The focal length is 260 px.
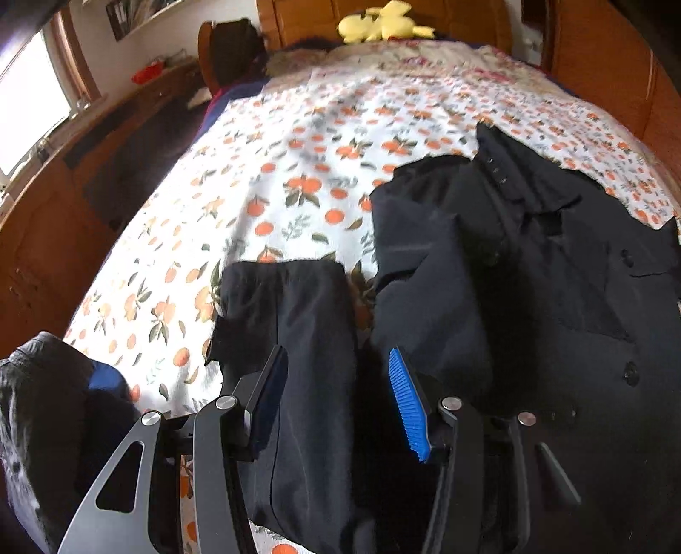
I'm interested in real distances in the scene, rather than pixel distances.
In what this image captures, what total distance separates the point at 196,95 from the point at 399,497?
1600 mm

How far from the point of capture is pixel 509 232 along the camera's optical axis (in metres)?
0.220

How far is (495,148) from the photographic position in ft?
0.903

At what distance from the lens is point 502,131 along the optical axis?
0.306m

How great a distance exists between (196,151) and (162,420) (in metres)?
0.631

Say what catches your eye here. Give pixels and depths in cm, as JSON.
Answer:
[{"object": "white orange-printed cotton bedsheet", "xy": [277, 171], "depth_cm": 32.0}]

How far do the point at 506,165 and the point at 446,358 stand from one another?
27.6 centimetres

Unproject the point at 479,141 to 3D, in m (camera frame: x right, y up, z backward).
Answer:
(0.207, 0.214, -0.301)

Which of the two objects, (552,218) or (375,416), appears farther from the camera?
(552,218)

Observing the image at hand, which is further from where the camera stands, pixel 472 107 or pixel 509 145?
pixel 472 107

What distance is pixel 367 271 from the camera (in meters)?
0.233

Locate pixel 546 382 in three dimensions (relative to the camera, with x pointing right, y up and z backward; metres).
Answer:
(0.160, -0.074, -0.145)

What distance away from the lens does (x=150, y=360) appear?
214mm

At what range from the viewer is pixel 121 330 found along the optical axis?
9.43 inches

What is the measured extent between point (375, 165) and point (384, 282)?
0.642 ft

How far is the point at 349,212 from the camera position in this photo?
0.275 metres

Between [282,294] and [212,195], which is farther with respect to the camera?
[212,195]

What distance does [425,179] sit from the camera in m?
0.259
